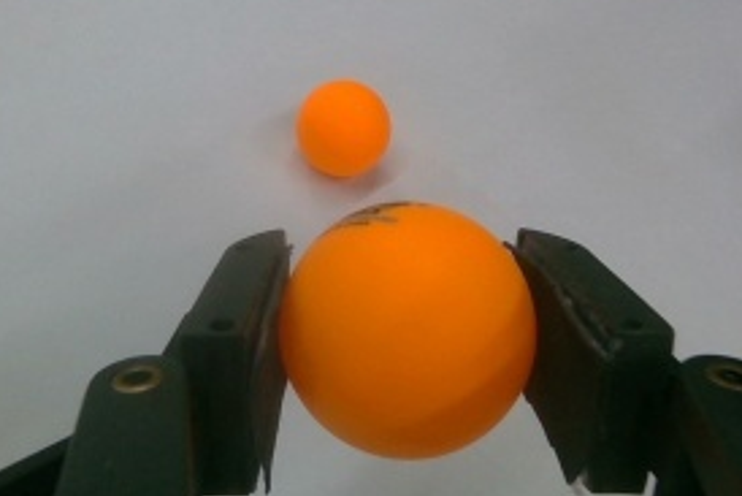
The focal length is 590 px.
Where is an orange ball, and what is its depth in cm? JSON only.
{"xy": [404, 307], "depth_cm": 6.9}
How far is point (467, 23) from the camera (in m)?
0.35
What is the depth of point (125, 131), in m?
0.25
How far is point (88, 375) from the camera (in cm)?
19.0
